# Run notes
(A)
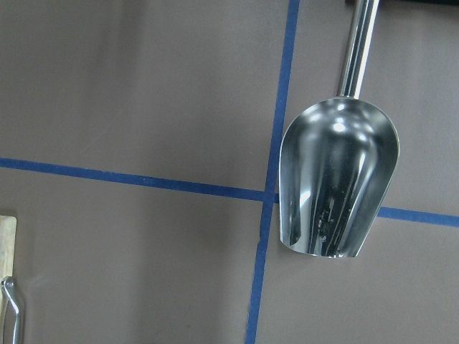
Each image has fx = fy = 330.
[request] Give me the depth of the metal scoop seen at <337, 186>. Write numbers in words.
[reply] eleven inches
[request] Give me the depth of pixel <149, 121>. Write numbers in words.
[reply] thirteen inches
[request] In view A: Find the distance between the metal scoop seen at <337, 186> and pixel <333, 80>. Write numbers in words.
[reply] four inches
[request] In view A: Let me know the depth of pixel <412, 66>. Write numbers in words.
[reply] twelve inches
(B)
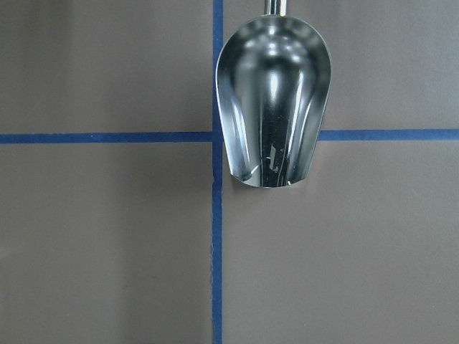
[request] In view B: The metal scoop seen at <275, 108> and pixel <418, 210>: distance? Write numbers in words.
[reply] seven inches
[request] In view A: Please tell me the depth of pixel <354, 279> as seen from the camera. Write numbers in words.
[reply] thirteen inches
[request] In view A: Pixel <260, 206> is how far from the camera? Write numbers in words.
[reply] thirteen inches
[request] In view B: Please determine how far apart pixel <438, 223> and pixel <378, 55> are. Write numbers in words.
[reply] seven inches
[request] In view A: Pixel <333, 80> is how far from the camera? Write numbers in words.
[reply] thirteen inches
